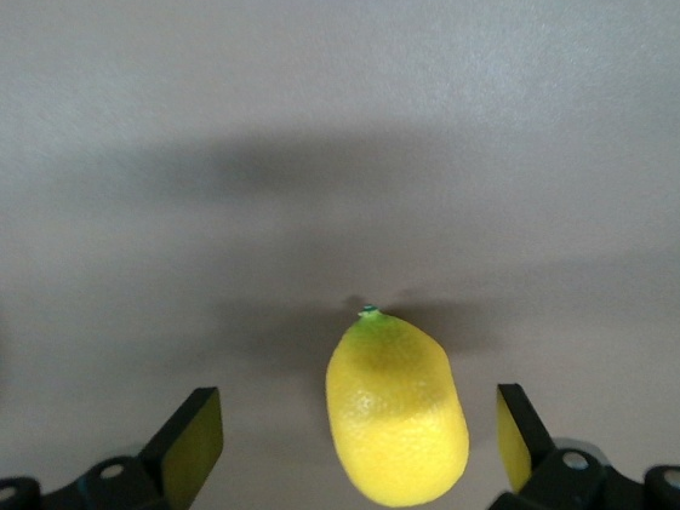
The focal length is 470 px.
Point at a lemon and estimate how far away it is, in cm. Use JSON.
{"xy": [400, 434], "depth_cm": 18.5}
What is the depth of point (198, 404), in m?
0.135
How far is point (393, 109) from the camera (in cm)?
21.2
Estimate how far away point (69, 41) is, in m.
0.208
